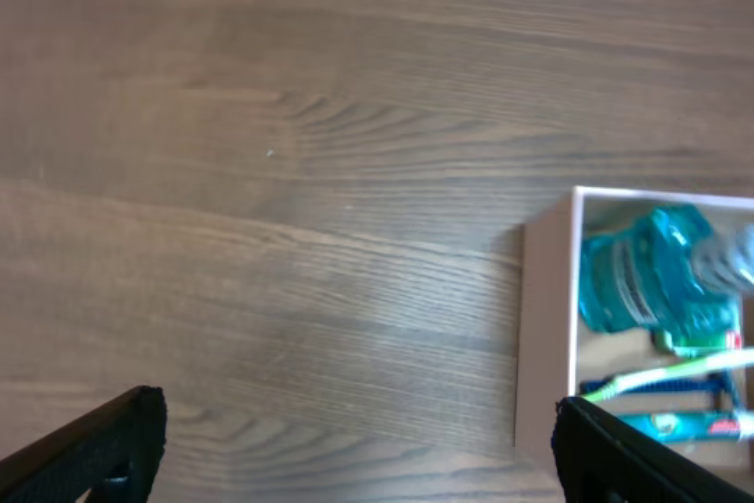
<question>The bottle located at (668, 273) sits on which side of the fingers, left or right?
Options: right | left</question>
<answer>right</answer>
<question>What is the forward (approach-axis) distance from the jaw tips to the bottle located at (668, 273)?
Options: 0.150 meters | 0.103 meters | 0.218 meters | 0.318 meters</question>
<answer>0.150 meters</answer>
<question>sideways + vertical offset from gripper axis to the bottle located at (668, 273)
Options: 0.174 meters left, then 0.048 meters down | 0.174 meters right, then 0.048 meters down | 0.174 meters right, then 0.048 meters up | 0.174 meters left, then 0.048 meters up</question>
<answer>0.174 meters right, then 0.048 meters down</answer>
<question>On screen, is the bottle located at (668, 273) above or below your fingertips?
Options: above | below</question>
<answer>above</answer>
